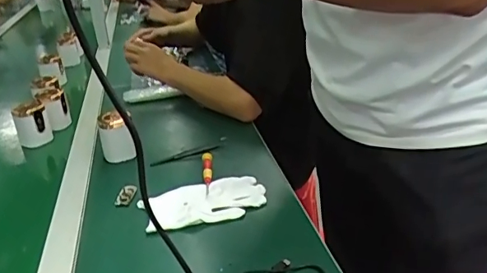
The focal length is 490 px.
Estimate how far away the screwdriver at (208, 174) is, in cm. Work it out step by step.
Opposite edges: (207, 152), (207, 195)
Physical span parallel to the image plane ≈ 6.4 cm
Apparent span = 195 - 152 = 43 px
Depth = focal length · physical span / apparent span = 490 · 6.4 / 43 = 72.9 cm
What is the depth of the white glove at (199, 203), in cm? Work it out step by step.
Opposite edges: (153, 212), (265, 189)
Physical span parallel to the image plane ≈ 15.9 cm
Apparent span = √((265 - 153)² + (212 - 189)²) = 114 px
Depth = focal length · physical span / apparent span = 490 · 15.9 / 114 = 68.3 cm
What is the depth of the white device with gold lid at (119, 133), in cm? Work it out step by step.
Opposite edges: (109, 111), (122, 162)
Physical span parallel to the image plane ≈ 8.7 cm
Apparent span = √((122 - 109)² + (162 - 111)²) = 53 px
Depth = focal length · physical span / apparent span = 490 · 8.7 / 53 = 80.4 cm
